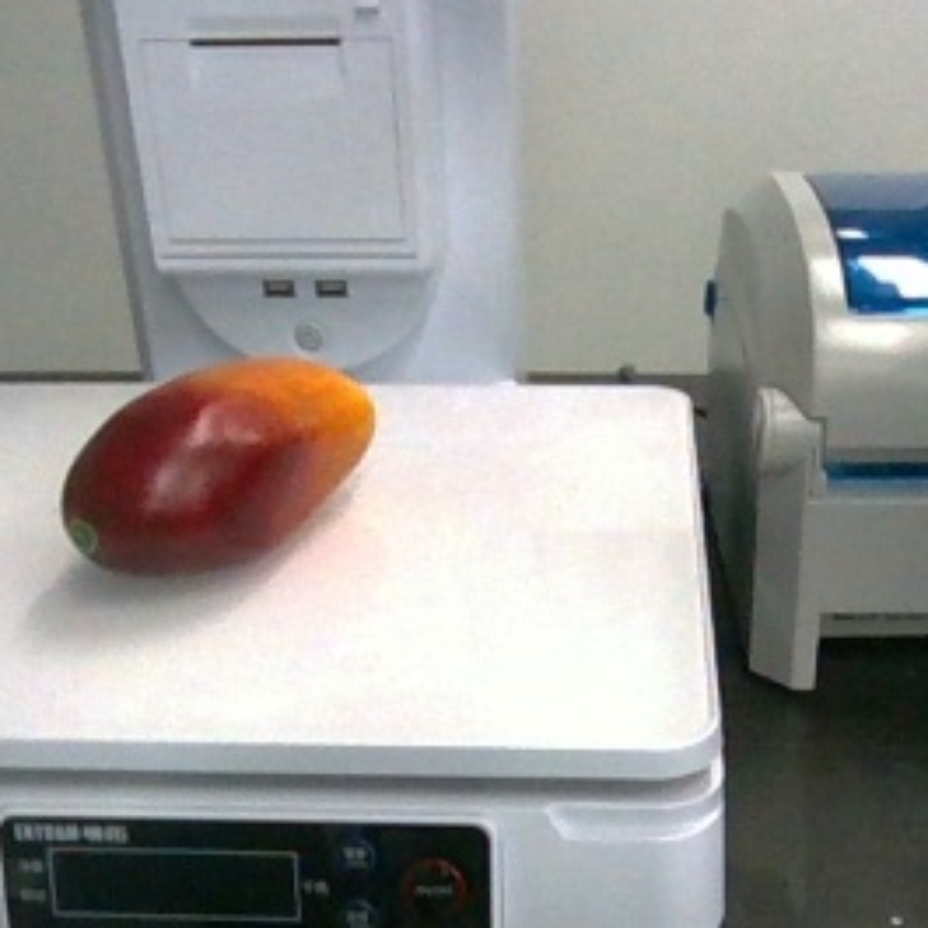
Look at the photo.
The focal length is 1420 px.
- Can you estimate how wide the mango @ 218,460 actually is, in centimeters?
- Approximately 6 centimeters.
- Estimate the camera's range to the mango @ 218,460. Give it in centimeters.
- Approximately 42 centimeters.
